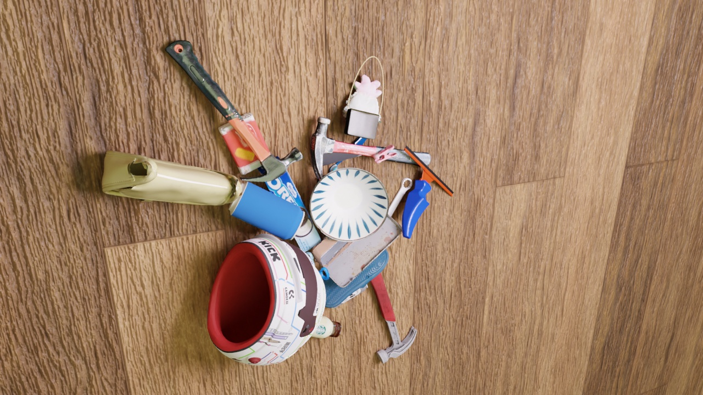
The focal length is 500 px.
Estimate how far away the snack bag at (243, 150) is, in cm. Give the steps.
Opposite edges: (229, 122), (253, 171)
Physical size: about 11.6 cm
Size in the image = sqrt((253 - 229)^2 + (171 - 122)^2) = 55 px
Distance from the camera = focal length * physical size / size in the image = 500 * 11.6 / 55 = 105.5 cm
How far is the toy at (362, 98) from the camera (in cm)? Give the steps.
Opposite edges: (364, 74), (364, 112)
Physical size: about 8.7 cm
Size in the image = 112 - 74 = 38 px
Distance from the camera = focal length * physical size / size in the image = 500 * 8.7 / 38 = 114.5 cm
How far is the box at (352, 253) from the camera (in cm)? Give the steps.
Opposite edges: (328, 277), (391, 217)
Physical size: about 20.7 cm
Size in the image = sqrt((391 - 328)^2 + (277 - 217)^2) = 87 px
Distance from the camera = focal length * physical size / size in the image = 500 * 20.7 / 87 = 119.0 cm
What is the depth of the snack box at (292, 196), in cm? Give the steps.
Opposite edges: (276, 178), (312, 248)
Physical size: about 18.1 cm
Size in the image = sqrt((312 - 276)^2 + (248 - 178)^2) = 79 px
Distance from the camera = focal length * physical size / size in the image = 500 * 18.1 / 79 = 114.6 cm
